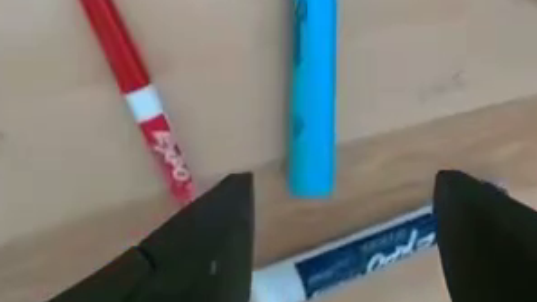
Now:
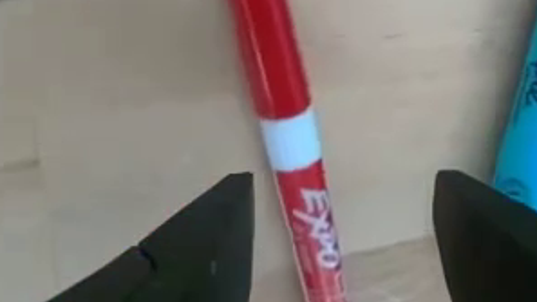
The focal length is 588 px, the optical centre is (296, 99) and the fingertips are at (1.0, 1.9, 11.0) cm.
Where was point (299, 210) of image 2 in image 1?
[154, 145]
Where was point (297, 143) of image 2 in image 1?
[146, 104]
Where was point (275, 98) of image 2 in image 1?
[123, 78]
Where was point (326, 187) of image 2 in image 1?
[169, 129]
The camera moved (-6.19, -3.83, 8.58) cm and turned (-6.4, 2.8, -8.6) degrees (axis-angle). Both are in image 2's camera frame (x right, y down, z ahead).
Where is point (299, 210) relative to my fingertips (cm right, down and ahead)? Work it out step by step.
Match in image 1: (154, 145)
Lens distortion: small
Without the rotation = (154, 145) rotated by (6.4, -2.8, 8.6) degrees = (123, 55)
Disparity in x = 123 − 299 = -176 px
Pixels from centre = 123 − 296 = -173 px
Depth = (focal length × move right − pixels from centre × move ahead) / disparity = (588 × (-6.19) − (-173) × 8.58) / (-176) = (-3639.72 − (-1484.34)) / (-176) = -2155.38 / (-176) = 12.2 cm
Right of the camera = (x − centre x) × depth / focal length = (299 − 296) × 12.2 / 588 = 0.1 cm
Down from the camera = (y − centre y) × depth / focal length = (210 − 99) × 12.2 / 588 = 2.3 cm
Offset = (right, down, depth) − fingertips = (0.1, 2.3, 12.2) − (1.0, 1.9, 11.0) = (-0.9, 0.4, 1.2) cm
Would the fingertips close on that exact spot? maybe
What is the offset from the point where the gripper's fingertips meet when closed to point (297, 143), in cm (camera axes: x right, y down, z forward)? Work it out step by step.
Match in image 1: (146, 104)
Lens distortion: small
Without the rotation = (146, 104) rotated by (6.4, -2.8, 8.6) degrees = (120, 13)
Disparity in x = 120 − 297 = -177 px
Pixels from centre = 120 − 296 = -176 px
Depth = (focal length × move right − pixels from centre × move ahead) / disparity = (588 × (-6.19) − (-176) × 8.58) / (-177) = (-3639.72 − (-1510.08)) / (-177) = -2129.64 / (-177) = 12.0 cm
Right of the camera = (x − centre x) × depth / focal length = (297 − 296) × 12.0 / 588 = 0.0 cm
Down from the camera = (y − centre y) × depth / focal length = (143 − 99) × 12.0 / 588 = 0.9 cm
Offset = (right, down, depth) − fingertips = (0.0, 0.9, 12.0) − (1.0, 1.9, 11.0) = (-1.0, -1.0, 1.0) cm
Would the fingertips close on that exact spot? maybe
